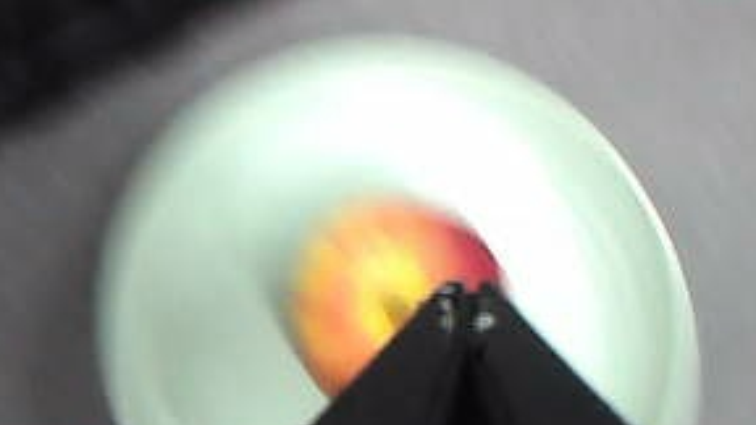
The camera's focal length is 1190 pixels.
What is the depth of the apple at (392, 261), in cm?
39.5
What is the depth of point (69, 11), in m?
0.466
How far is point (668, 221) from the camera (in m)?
0.470
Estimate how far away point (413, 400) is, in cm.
10.1
